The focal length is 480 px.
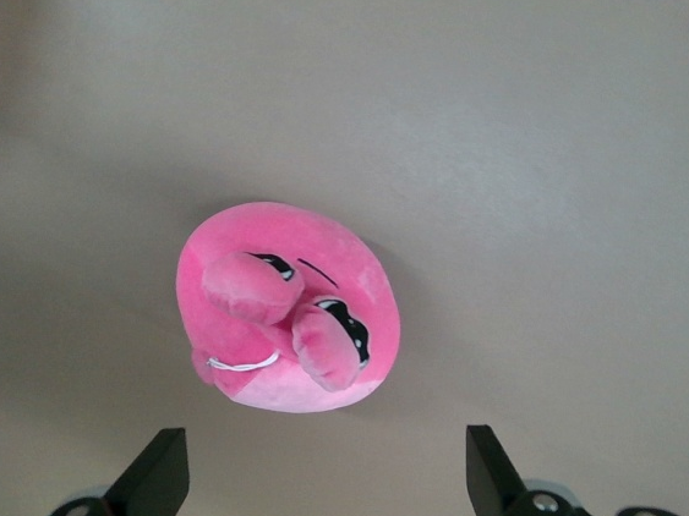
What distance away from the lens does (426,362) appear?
445 millimetres

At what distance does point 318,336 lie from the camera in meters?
0.264

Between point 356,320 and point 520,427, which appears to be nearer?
point 356,320

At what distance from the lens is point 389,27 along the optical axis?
405mm

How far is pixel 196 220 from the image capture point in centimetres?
44.4

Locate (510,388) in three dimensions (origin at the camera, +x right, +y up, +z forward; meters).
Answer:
(0.157, -0.123, 0.441)

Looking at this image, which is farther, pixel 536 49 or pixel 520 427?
pixel 520 427

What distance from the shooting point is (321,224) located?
351 millimetres

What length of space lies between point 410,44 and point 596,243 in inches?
9.46

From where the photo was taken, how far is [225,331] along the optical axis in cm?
31.2

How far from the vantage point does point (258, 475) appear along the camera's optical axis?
0.476 m

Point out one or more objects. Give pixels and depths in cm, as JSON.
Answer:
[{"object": "toy", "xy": [289, 311], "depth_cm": 26.8}]

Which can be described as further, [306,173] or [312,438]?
[312,438]

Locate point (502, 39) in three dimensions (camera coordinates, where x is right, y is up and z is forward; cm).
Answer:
(13.4, 18.6, 39.8)

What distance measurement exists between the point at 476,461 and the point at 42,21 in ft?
1.655

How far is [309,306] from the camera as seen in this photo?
0.278 metres

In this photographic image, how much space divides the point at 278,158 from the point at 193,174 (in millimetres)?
80

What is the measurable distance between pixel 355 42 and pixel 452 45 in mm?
83
